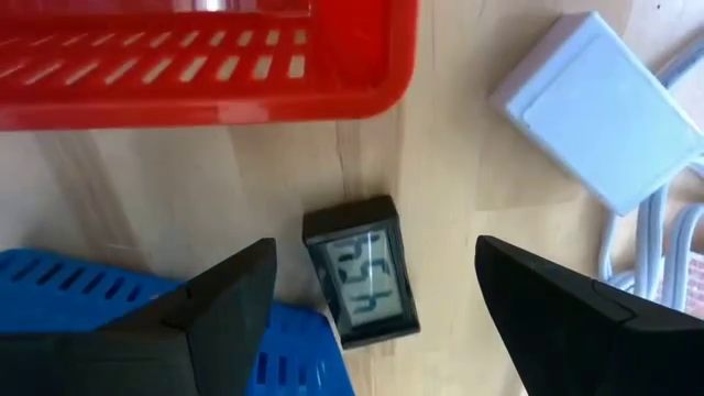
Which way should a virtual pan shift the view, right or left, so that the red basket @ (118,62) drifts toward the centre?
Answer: left
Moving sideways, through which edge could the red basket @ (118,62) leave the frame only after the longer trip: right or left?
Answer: right
